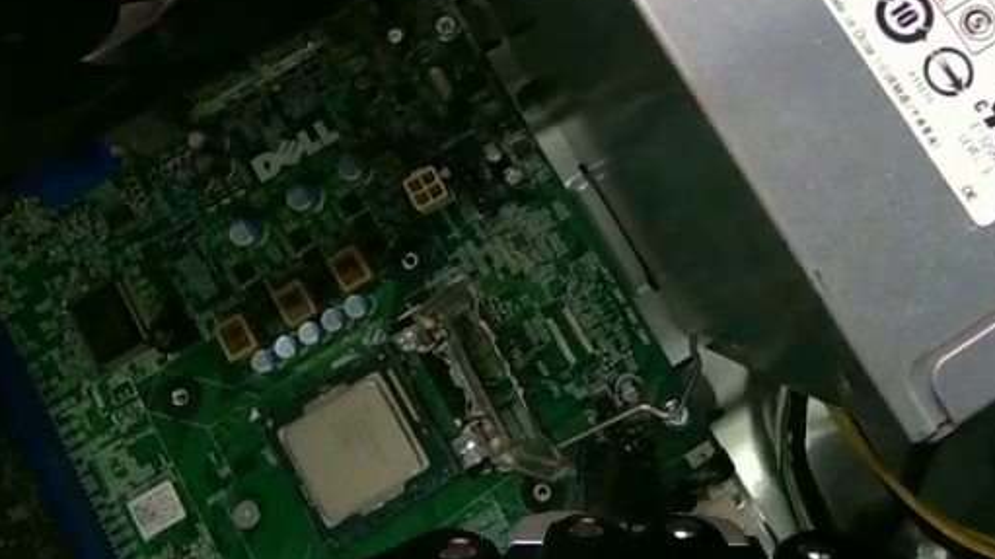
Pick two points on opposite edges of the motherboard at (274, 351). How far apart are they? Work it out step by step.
Real size ≈ 16.3 cm
Endpoints: (43, 469), (569, 201)
Size in the image = sqrt((569 - 43)^2 + (469 - 201)^2) = 590 px
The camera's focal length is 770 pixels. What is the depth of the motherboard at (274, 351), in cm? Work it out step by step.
Distance = focal length * real size / size in the image = 770 * 16.3 / 590 = 21.3 cm
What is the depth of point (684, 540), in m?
0.105
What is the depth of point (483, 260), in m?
0.227
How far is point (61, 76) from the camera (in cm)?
16.6
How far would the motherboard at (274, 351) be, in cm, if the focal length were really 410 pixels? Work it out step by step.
Distance = focal length * real size / size in the image = 410 * 16.3 / 590 = 11.3 cm
